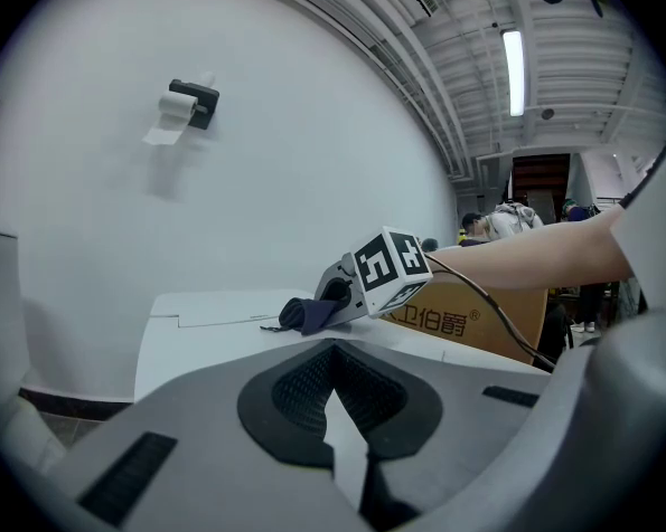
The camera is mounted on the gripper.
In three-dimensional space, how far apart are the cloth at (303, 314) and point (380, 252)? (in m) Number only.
0.147
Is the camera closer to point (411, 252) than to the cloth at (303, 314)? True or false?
true
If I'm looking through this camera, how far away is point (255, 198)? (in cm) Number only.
54.3
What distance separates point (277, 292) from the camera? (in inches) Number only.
18.8
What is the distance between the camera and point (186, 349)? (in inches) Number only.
5.9
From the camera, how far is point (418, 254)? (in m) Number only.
0.184
